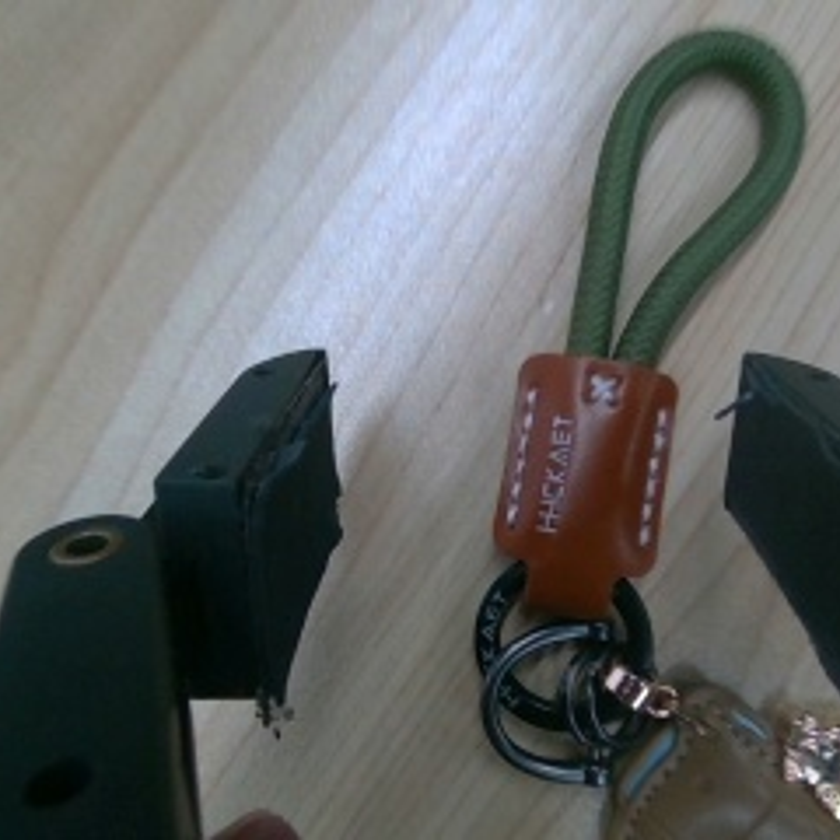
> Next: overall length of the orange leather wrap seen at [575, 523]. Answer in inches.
1.6 in.
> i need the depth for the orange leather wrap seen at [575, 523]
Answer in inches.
4.6 in.
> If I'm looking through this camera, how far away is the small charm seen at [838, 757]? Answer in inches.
4.8 in.
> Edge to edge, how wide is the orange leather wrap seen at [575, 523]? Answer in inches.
0.9 in.
